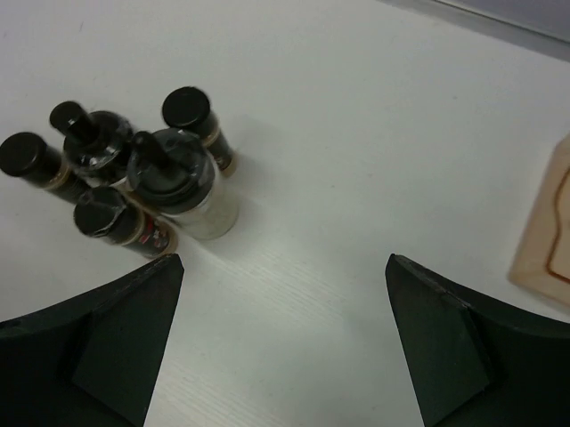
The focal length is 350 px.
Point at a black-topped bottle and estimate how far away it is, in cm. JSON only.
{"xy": [28, 159], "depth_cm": 27.7}
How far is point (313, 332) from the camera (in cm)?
31.5
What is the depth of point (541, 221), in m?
0.320
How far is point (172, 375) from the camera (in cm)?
31.5
